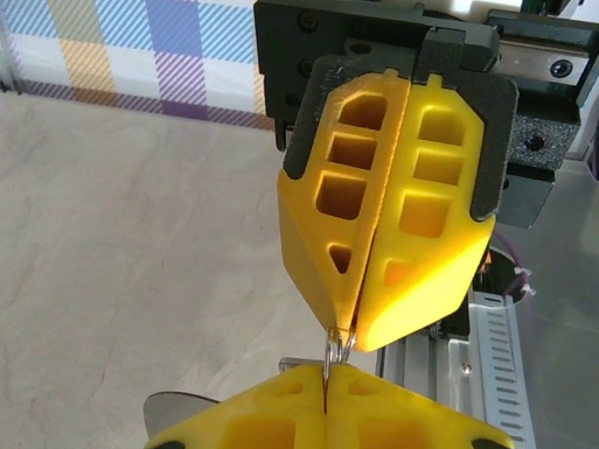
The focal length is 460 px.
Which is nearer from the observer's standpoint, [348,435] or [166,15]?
[348,435]

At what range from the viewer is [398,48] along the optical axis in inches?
5.02

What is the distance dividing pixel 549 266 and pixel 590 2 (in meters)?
0.359

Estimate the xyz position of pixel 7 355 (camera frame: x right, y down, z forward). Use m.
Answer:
(-0.264, 0.118, 0.426)

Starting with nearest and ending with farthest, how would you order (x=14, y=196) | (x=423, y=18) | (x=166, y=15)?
(x=423, y=18) < (x=14, y=196) < (x=166, y=15)

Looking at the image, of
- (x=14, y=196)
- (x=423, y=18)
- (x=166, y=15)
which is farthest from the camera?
(x=166, y=15)

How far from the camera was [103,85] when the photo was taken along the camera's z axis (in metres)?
0.855

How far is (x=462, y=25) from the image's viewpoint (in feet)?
0.416

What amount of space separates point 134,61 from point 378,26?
781 millimetres

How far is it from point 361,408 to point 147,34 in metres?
0.822

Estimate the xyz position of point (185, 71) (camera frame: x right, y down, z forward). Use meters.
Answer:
(-0.197, -0.265, 0.798)

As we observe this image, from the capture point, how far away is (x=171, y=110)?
33.64 inches

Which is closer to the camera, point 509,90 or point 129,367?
point 509,90

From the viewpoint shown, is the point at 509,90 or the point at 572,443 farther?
the point at 572,443

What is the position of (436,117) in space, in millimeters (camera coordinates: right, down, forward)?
(33, -26, 109)

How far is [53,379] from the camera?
40.9 centimetres

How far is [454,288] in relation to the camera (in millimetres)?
102

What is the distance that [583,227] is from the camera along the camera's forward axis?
582 mm

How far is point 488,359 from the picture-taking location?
1.422 ft

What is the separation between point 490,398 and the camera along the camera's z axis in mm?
403

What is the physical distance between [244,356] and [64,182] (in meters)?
0.369

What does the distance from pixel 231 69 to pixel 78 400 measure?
0.564 metres
